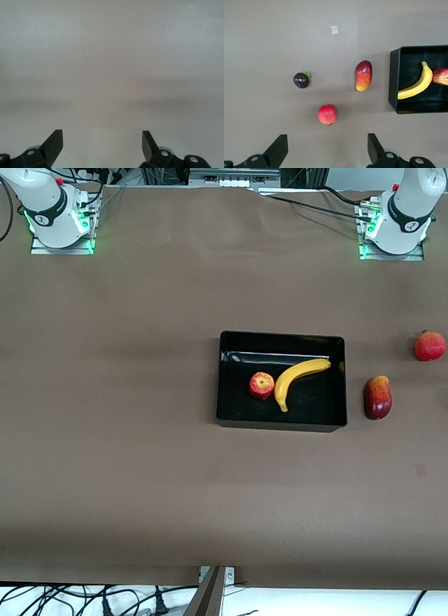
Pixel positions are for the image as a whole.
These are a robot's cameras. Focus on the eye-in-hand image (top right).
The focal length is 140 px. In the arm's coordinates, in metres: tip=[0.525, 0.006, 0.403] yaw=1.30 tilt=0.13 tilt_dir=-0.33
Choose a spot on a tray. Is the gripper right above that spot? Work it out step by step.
Tray: pixel (393, 80)
Where the gripper would land: (335, 79)
Gap right in the picture: about 0.223 m
Gap up in the picture: about 0.001 m
Picture right, in the arm's axes = (cos(yaw), sin(yaw)) = (cos(1.30), sin(1.30)) = (0.267, 0.964)
Picture up, in the arm's axes = (-sin(yaw), cos(yaw)) = (-0.964, 0.267)
Move = gap right * picture right + gap up * picture up = 0.223 * (0.267, 0.964) + 0.001 * (-0.964, 0.267) = (0.059, 0.215) m
Target = tip + move = (0.525, 0.006) + (0.059, 0.215) = (0.584, 0.221) m
Length of the move = sqrt(0.059^2 + 0.215^2) = 0.223 m
Lined up (within 0.02 m)? 0.223 >= 0.02, so no
